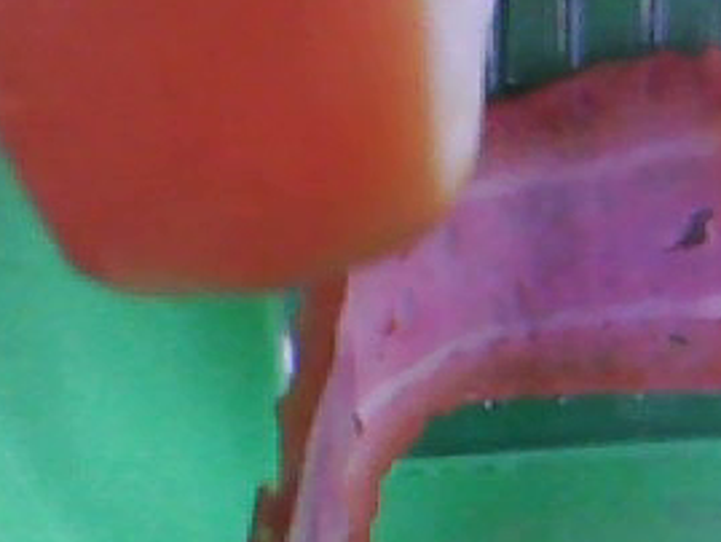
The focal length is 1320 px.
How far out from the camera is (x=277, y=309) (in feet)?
0.62

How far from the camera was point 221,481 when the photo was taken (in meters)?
0.20

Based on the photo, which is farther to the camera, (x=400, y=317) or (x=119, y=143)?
(x=400, y=317)

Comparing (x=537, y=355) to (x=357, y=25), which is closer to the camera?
(x=357, y=25)

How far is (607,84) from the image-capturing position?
0.581ft

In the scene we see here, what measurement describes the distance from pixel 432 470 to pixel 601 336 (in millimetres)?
33

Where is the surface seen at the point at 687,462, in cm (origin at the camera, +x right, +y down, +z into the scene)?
(4.9, 2.9, 19.9)

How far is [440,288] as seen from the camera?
181mm

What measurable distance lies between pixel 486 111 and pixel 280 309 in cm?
4.1

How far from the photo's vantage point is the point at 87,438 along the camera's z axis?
0.20 m

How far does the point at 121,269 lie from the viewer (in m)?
0.06

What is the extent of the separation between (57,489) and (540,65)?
95 mm

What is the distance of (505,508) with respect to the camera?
190mm

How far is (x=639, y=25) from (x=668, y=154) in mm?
17

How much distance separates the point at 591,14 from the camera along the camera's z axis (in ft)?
0.58

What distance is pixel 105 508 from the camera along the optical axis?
0.20 metres

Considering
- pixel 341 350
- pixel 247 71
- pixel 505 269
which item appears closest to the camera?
pixel 247 71

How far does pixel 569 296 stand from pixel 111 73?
141 millimetres

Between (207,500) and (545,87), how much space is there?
0.08 m

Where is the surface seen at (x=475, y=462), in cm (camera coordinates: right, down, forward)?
(1.7, 2.9, 19.9)

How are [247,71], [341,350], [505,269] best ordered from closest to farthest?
[247,71] → [341,350] → [505,269]

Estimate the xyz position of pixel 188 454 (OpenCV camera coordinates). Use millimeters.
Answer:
(-26, 28, 198)

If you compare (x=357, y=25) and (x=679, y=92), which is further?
(x=679, y=92)
